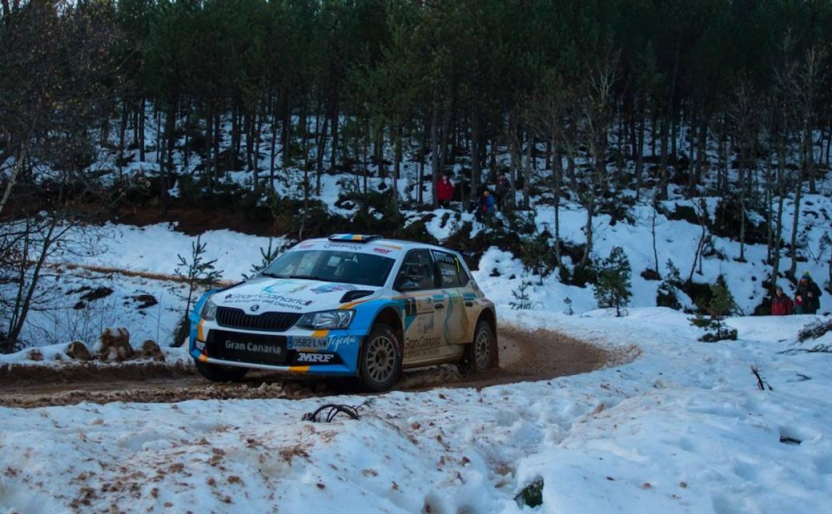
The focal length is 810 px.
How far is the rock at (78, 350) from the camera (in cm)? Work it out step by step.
Edge pixels: (65, 354), (91, 354)
Real size ≈ 29.5 cm
Size in the image = 91 − 65 = 26 px
Distance = focal length × real size / size in the image = 810 × 29.5 / 26 = 919.0 cm
